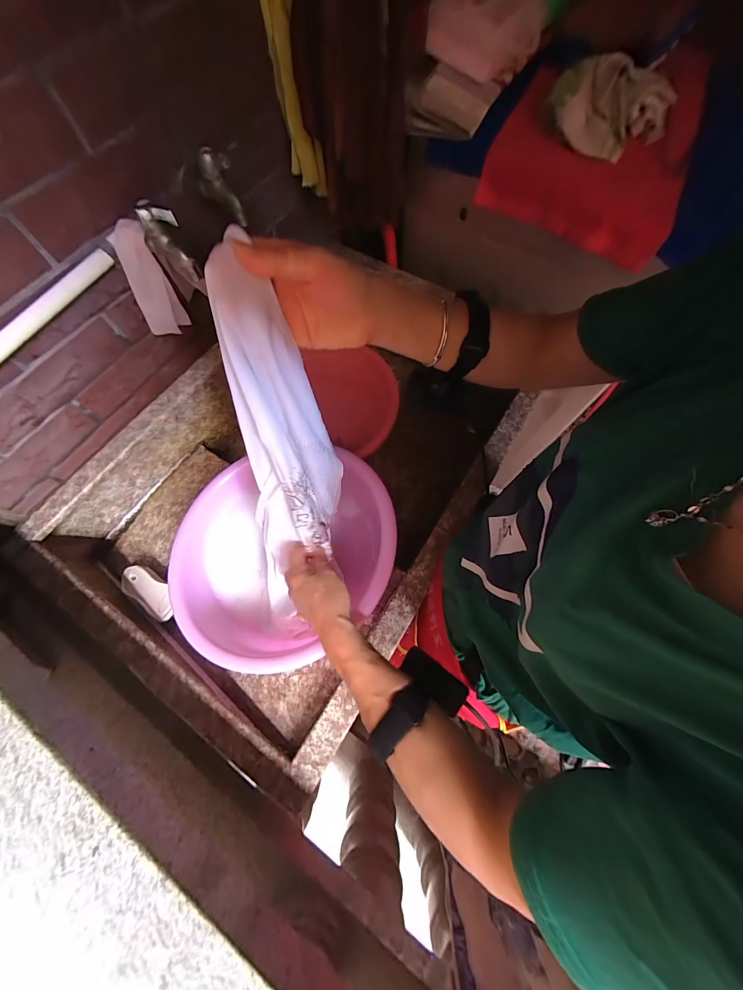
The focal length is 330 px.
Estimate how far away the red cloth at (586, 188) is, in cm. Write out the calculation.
Endpoints: (688, 45), (596, 255)
Physical size ≈ 40.6 cm
Apparent size = √((688 − 596)² + (255 − 45)²) = 229 px
Depth = focal length × physical size / apparent size = 330 × 40.6 / 229 = 58.5 cm
